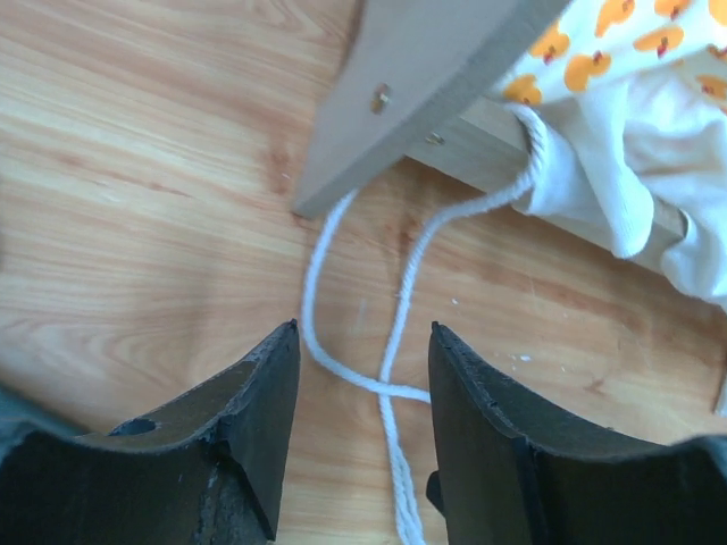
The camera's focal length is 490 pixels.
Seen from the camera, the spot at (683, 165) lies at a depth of 22 cm.
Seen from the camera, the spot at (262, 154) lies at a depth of 28 cm.
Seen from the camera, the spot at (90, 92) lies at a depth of 24 cm.
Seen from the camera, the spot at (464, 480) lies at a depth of 10 cm.
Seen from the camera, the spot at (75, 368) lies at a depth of 22 cm.
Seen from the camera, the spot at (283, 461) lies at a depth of 12 cm.
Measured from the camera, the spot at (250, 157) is 27 cm away.
